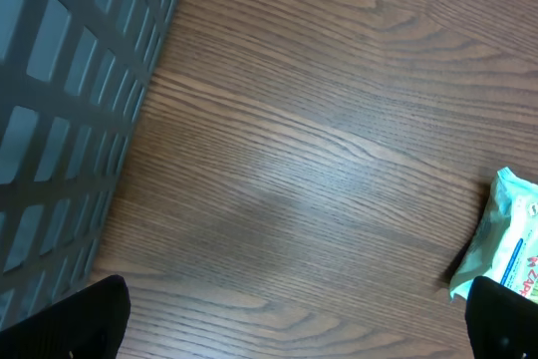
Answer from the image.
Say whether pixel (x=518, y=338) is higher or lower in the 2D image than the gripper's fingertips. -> Lower
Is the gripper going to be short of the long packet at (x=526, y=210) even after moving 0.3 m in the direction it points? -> No
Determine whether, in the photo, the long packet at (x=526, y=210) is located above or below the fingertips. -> Above
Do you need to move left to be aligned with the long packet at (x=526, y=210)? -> No
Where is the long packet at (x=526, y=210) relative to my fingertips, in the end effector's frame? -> Right by 0.200 m, down by 0.071 m and forward by 0.164 m
